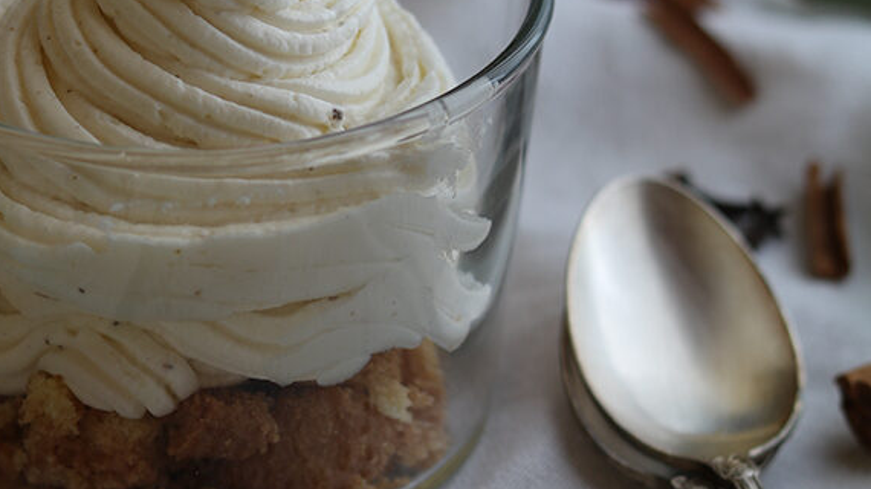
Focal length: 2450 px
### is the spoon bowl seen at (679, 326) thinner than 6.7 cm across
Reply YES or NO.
YES

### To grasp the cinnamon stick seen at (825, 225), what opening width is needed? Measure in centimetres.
0.6 cm

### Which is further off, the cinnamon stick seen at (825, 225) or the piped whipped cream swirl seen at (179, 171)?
the cinnamon stick

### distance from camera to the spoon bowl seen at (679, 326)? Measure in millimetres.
343 mm

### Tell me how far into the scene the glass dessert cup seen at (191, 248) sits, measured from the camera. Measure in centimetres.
28.3 cm

